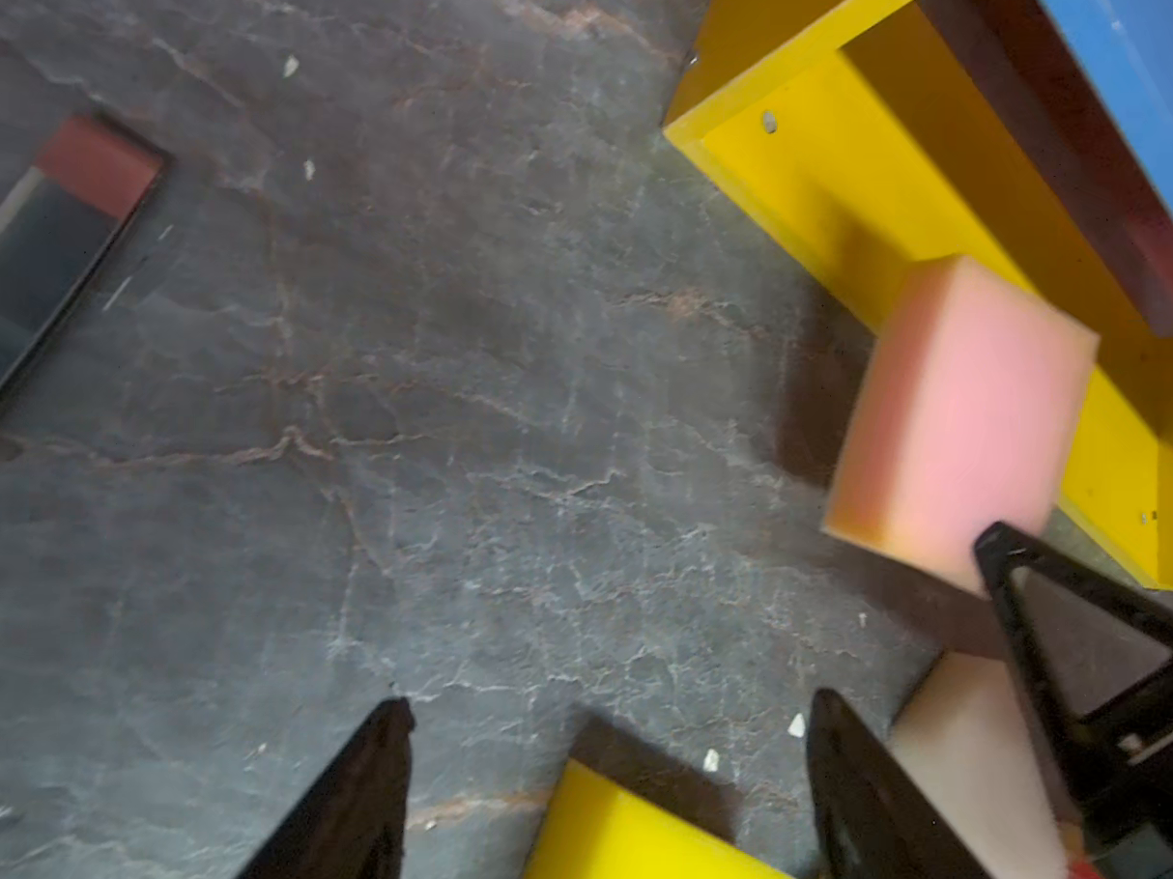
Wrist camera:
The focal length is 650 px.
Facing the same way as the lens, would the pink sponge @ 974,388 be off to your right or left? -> right
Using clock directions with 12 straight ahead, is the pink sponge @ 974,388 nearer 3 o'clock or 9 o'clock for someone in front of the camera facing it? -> 9 o'clock
